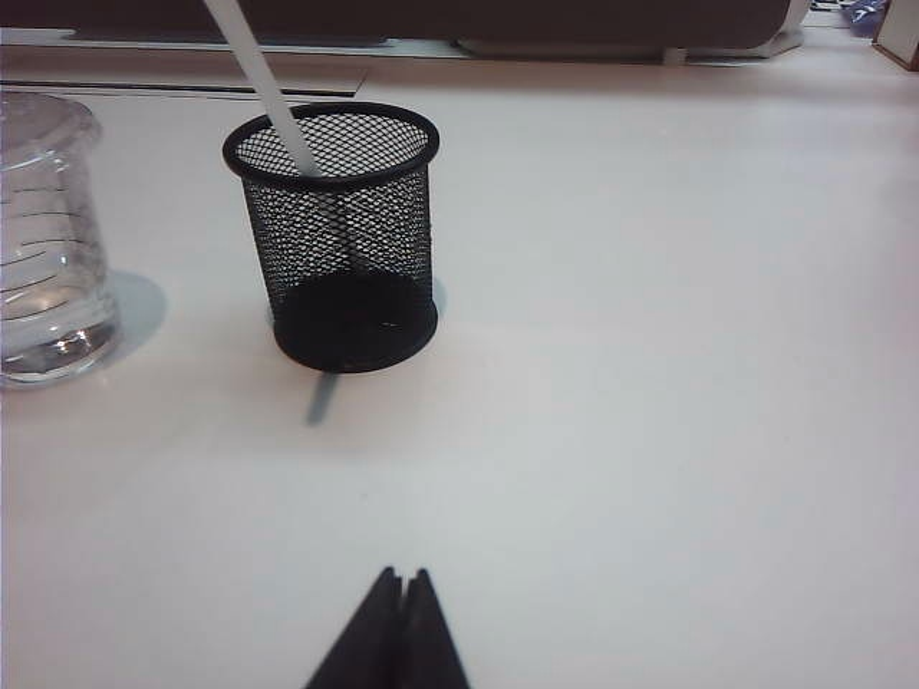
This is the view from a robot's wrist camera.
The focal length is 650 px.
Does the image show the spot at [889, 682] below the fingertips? yes
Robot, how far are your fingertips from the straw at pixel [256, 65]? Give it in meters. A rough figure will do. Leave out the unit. 0.17
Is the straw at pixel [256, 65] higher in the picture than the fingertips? yes
